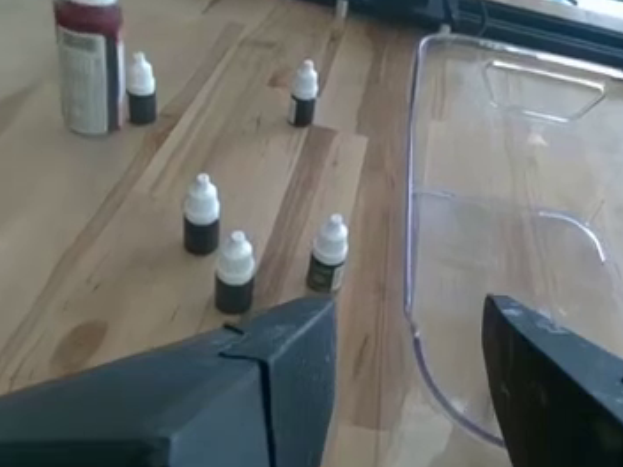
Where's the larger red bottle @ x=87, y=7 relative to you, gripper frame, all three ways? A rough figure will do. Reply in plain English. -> The fingertips need to go 6 inches to the left, 2 inches up and 9 inches forward.
